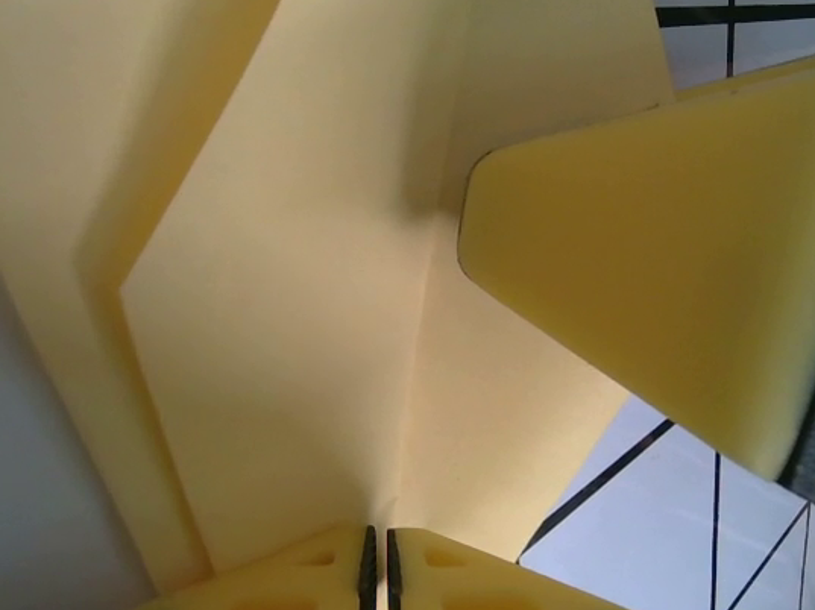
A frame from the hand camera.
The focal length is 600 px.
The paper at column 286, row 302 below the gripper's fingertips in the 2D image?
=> No
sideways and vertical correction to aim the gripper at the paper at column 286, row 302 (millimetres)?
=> Left: 13 millimetres / up: 41 millimetres
